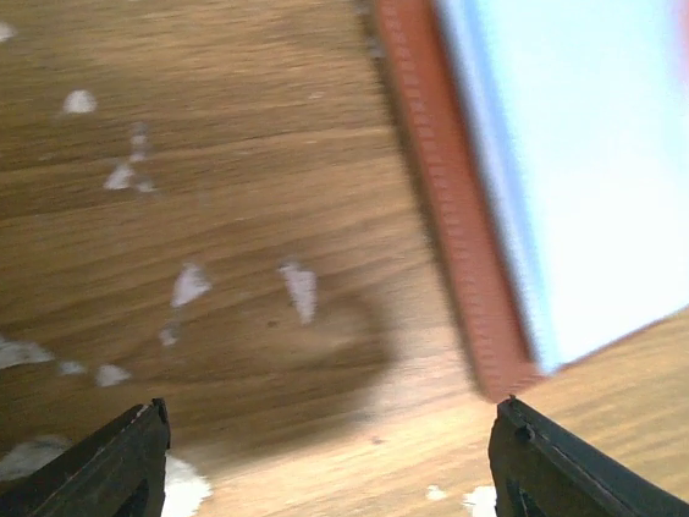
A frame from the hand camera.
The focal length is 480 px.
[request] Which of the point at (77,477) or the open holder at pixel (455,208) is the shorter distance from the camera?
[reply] the point at (77,477)
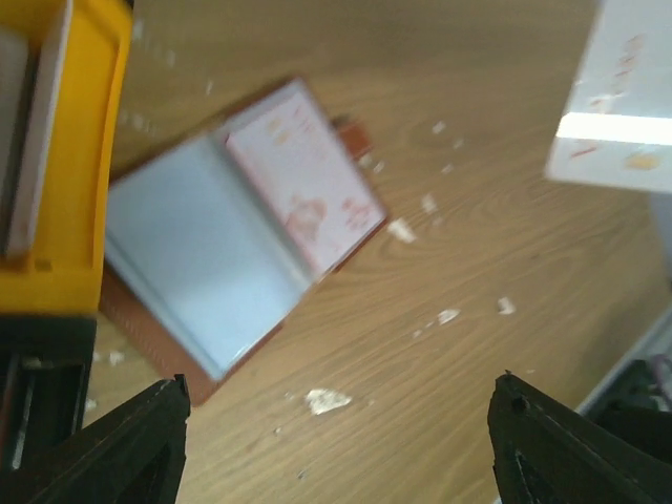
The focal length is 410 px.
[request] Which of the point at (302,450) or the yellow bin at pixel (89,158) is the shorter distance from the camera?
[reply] the yellow bin at pixel (89,158)
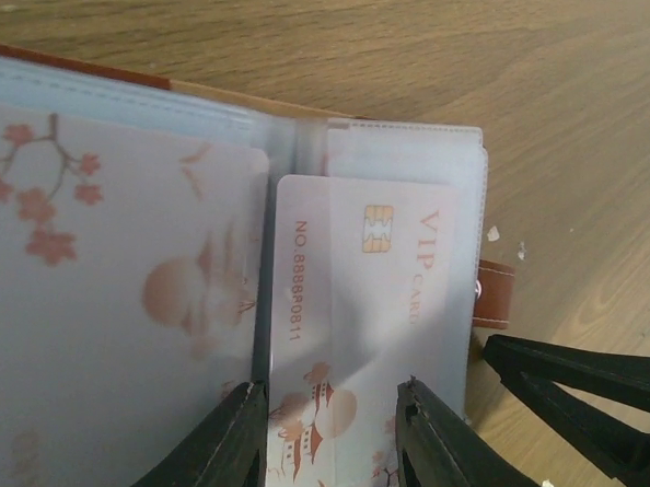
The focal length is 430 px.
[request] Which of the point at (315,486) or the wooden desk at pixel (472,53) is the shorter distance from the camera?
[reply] the point at (315,486)
